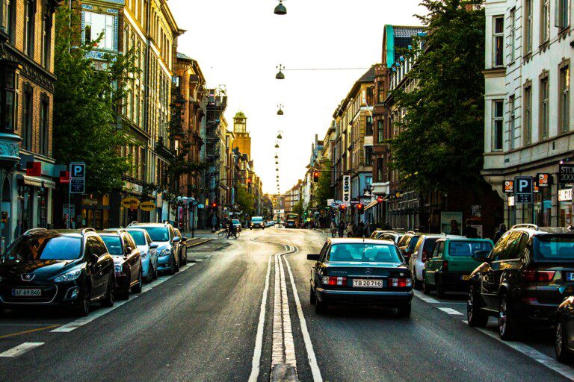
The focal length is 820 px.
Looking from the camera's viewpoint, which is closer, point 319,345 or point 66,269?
point 319,345

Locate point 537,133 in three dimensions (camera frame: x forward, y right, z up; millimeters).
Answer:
(29703, 9096, 2101)

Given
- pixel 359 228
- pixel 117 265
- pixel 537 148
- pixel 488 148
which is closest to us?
pixel 117 265

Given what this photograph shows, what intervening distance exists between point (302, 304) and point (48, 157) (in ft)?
70.4

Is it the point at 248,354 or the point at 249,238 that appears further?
the point at 249,238

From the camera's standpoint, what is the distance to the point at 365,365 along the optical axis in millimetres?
9672

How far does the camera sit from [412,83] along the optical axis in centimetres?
6253

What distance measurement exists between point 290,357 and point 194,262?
2594 centimetres

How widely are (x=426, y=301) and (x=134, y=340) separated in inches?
377

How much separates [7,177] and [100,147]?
7106 mm

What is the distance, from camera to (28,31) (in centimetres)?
3322

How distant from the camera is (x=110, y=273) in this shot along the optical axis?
662 inches

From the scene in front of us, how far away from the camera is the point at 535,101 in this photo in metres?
30.2

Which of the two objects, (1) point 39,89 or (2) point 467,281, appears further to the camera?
(1) point 39,89

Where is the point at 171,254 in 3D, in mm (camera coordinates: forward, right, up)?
(27406, -3865, -2139)

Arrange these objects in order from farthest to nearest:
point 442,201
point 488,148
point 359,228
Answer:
1. point 359,228
2. point 442,201
3. point 488,148

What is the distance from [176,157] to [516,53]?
1313 inches

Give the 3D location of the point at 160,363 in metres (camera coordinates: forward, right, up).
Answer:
(9.64, -1.49, -2.04)

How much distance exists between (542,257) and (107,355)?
244 inches

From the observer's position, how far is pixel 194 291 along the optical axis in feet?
67.8

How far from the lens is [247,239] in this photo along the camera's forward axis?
68.6 meters

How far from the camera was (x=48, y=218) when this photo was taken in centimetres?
3575

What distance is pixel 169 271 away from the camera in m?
27.2
